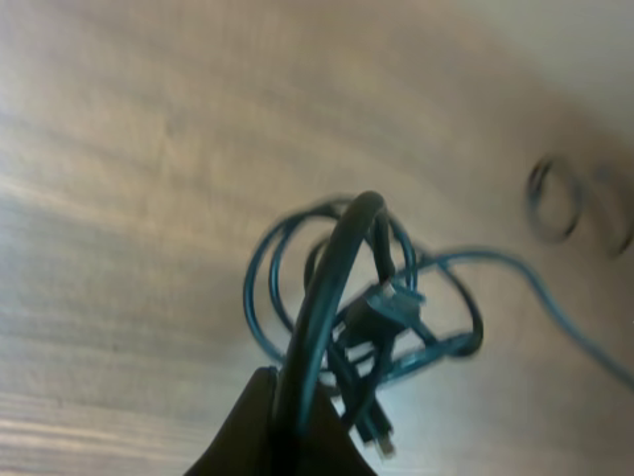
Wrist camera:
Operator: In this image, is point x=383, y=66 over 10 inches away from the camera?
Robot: yes
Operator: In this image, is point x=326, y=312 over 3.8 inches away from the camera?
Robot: no
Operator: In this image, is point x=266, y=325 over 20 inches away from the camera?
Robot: no
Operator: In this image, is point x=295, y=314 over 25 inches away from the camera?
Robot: no
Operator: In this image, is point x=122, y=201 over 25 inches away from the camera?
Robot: no
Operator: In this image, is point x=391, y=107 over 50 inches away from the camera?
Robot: no
